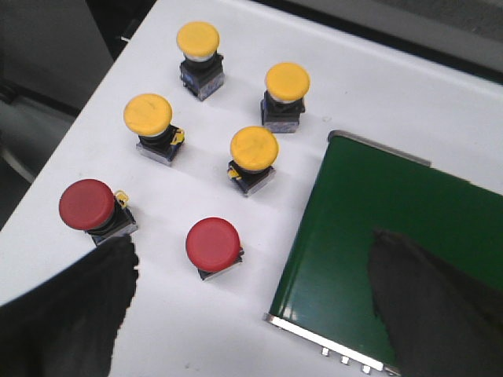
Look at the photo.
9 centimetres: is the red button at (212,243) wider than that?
no
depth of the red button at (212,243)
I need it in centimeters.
That's 27.0 centimetres.
